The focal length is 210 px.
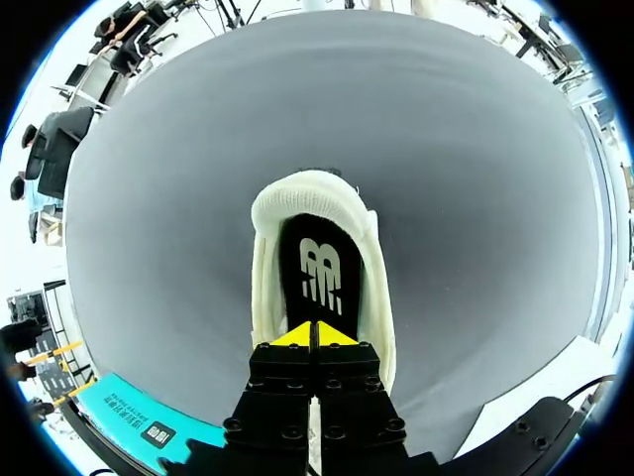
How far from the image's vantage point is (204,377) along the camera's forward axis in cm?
21.1

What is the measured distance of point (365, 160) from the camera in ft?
0.597

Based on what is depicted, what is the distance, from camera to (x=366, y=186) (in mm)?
183

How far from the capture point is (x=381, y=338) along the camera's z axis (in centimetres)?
10.4

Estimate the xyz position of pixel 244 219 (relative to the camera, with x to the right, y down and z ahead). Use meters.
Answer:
(-0.070, -0.023, 0.196)

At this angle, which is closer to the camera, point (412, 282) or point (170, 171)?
point (412, 282)

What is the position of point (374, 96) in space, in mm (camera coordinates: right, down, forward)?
(64, -157, 178)

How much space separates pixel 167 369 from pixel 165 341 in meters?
0.059

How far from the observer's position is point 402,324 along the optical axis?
0.599 ft

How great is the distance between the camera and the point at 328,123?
0.606 feet

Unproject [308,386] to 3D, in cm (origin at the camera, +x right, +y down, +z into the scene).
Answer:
(-0.3, 5.4, 6.6)

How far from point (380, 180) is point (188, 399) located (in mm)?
408

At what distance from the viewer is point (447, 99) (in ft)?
0.552

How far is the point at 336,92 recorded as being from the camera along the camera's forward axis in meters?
0.183

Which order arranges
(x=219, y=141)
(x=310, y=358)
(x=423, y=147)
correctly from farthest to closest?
(x=219, y=141) > (x=423, y=147) > (x=310, y=358)

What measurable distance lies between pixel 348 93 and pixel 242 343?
0.295 meters

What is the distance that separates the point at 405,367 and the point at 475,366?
10.8 cm

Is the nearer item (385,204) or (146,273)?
(385,204)

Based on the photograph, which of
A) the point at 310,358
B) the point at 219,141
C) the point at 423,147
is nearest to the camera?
the point at 310,358

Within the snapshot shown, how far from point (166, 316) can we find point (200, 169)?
0.634ft

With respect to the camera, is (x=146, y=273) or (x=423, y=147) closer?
(x=423, y=147)

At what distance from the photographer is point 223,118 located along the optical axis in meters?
0.197

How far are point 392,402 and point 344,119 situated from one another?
32.1 cm
